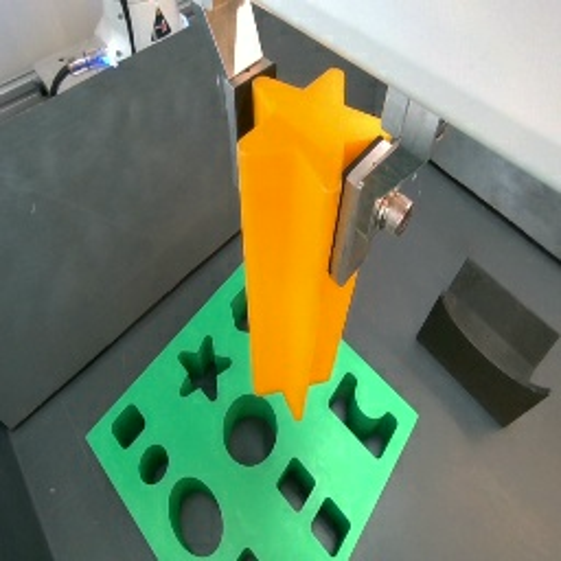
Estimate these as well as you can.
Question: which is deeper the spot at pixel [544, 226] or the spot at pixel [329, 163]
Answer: the spot at pixel [544, 226]

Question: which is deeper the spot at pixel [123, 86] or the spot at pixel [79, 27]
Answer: the spot at pixel [79, 27]

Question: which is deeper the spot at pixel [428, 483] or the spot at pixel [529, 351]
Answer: the spot at pixel [529, 351]

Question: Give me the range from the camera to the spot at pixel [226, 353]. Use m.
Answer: around 0.36 m

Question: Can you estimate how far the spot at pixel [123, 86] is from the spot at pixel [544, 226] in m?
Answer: around 0.58 m

